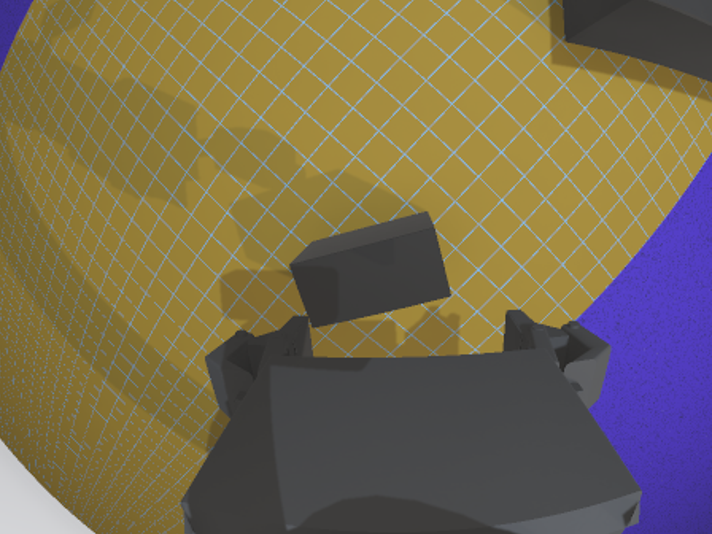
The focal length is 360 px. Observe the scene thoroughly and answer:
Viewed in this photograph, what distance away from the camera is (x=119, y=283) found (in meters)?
0.30

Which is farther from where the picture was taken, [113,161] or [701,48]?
[113,161]

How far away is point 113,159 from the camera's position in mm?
261

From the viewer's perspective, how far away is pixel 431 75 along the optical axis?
21.3 cm

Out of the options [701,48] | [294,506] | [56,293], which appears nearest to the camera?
[294,506]

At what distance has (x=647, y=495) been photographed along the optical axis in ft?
4.30

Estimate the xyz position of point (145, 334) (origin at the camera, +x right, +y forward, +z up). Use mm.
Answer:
(-205, 310, -69)

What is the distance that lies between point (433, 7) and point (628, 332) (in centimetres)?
131.6

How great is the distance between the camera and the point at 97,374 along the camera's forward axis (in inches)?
13.54

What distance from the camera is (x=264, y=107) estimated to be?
0.23m

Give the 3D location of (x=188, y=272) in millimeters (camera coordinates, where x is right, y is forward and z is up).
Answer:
(-140, 282, -7)

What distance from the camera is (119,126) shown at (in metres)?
0.25

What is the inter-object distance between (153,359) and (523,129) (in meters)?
0.38

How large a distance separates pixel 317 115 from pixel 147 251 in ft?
0.62

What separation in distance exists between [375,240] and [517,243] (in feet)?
0.37

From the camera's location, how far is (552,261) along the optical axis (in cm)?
24.1
